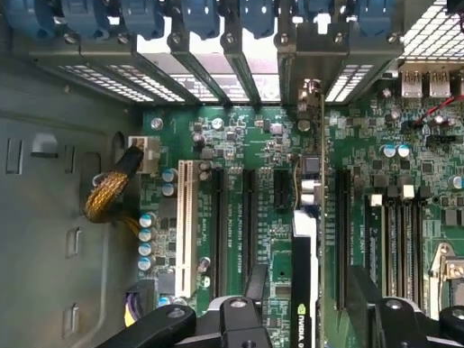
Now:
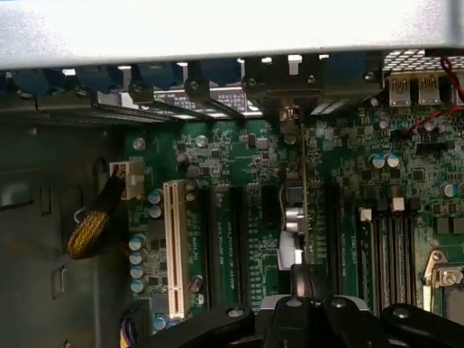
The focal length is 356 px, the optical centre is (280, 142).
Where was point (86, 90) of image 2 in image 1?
[127, 38]
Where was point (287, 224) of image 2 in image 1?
[302, 197]
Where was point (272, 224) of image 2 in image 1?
[283, 208]
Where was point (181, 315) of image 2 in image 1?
[187, 295]
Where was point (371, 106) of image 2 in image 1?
[384, 98]
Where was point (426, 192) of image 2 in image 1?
[435, 184]
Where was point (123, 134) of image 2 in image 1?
[143, 113]
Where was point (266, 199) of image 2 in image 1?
[278, 183]
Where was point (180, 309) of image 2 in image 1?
[186, 289]
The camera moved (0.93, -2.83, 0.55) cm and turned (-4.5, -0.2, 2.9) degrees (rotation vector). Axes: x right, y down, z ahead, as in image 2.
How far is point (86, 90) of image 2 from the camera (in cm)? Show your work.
In image 1: (127, 38)
Lens distortion: small
Corrected for the turn = (127, 38) rotated by (4.5, 0.2, -2.9) degrees = (119, 15)
Shift in y = 15 - 90 = -75 px
Pixels from centre = 15 - 142 = -127 px
Depth = (focal length * move down - pixels from centre * move ahead) / shift = (356 * (-2.83) - (-127) * 0.55) / (-75) = (-1007.48 - (-69.85)) / (-75) = -937.63 / (-75) = 12.5 cm
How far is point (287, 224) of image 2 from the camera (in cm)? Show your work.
In image 1: (302, 197)
Lens distortion: small
Corrected for the turn = (302, 197) rotated by (4.5, 0.2, -2.9) degrees = (305, 167)
Shift in y = 167 - 224 = -57 px
Pixels from centre = 167 - 142 = 25 px
Depth = (focal length * move down - pixels from centre * move ahead) / shift = (356 * (-2.83) - 25 * 0.55) / (-57) = (-1007.48 - 13.75) / (-57) = -1021.23 / (-57) = 17.9 cm
